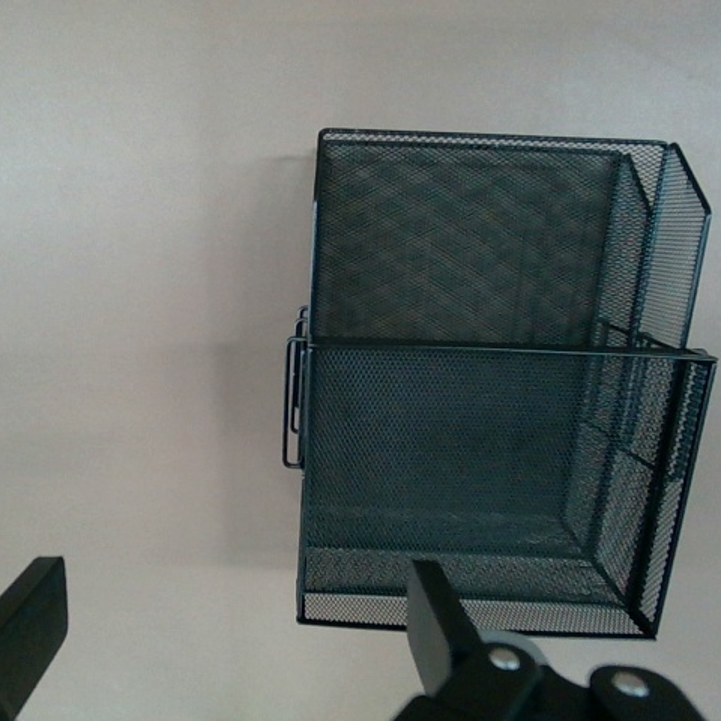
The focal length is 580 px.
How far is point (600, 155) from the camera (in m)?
0.46
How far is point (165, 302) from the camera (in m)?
0.50
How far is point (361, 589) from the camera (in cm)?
42.4
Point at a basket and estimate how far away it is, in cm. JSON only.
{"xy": [496, 389], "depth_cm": 50.5}
